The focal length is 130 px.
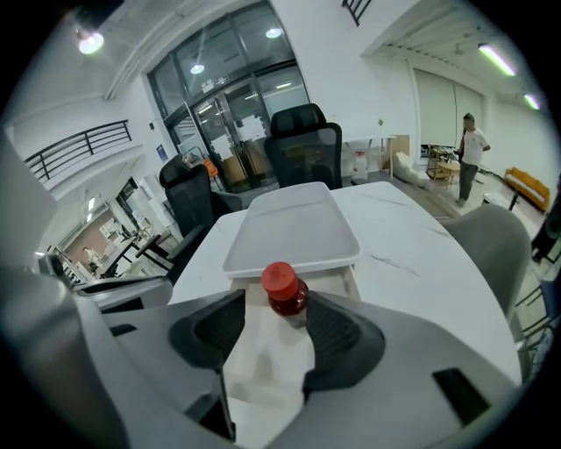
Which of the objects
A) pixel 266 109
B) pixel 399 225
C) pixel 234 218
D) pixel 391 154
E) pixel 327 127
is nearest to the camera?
pixel 399 225

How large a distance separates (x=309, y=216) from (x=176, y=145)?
14.102 ft

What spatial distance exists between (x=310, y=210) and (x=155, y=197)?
4.639 m

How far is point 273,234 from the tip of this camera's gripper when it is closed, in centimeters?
11.7

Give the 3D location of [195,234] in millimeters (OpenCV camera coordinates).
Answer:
(-375, 30, 557)

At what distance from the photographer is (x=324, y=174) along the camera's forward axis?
81.9cm

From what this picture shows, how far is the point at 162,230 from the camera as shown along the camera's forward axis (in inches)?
137.42

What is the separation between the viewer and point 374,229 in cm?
25.6

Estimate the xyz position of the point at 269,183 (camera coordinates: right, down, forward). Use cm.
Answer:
(-19.1, -110.1, 318.8)

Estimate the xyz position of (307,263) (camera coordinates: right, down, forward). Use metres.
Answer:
(0.035, 0.042, 0.152)

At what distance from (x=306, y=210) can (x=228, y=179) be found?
3.452 metres

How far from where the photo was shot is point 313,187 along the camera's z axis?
0.309m

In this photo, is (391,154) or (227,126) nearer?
(391,154)

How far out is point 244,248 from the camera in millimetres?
210

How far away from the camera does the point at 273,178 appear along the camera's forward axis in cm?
310.5

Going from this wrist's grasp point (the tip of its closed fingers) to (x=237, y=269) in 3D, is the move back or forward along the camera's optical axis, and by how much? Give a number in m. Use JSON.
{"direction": "forward", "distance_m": 0.070}

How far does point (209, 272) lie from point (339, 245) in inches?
12.43

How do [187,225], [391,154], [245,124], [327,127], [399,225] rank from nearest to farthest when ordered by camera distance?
[399,225], [327,127], [187,225], [391,154], [245,124]

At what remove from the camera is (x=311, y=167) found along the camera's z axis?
818 millimetres

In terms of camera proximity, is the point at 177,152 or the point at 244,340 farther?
the point at 177,152

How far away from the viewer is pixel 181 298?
0.865 ft

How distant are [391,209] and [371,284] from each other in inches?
9.20

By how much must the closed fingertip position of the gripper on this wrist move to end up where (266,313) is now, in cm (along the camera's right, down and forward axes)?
(-0.9, 6.9, 6.3)

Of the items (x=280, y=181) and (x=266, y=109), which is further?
(x=266, y=109)

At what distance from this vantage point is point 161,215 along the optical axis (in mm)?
3302

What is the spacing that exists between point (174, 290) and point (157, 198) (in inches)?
173.31

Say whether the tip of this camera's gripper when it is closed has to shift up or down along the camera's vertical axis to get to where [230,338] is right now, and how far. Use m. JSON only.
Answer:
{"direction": "down", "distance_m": 0.022}
